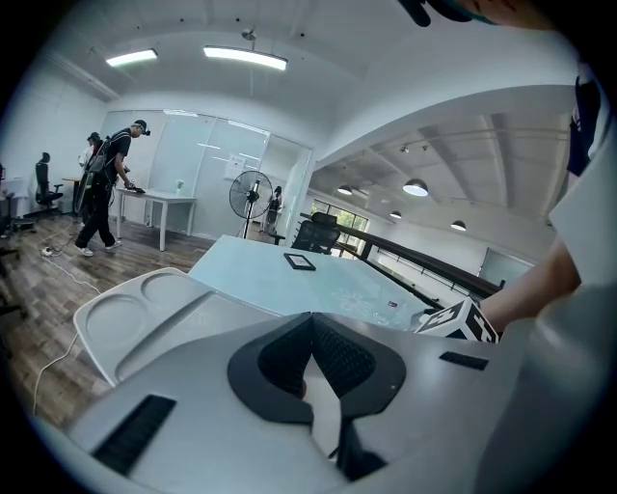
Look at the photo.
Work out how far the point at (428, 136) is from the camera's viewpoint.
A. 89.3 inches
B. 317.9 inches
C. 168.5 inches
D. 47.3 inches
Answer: A.
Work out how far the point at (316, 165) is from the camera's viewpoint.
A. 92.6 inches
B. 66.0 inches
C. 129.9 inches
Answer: C.
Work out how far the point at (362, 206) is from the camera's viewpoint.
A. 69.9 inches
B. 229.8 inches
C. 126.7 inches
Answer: B.
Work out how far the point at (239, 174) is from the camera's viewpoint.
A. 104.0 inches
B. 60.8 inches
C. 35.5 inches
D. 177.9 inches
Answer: A.
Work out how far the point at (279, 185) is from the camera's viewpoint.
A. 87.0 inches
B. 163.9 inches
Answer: B.
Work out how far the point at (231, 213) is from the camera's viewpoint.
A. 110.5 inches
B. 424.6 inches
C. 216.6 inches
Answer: A.
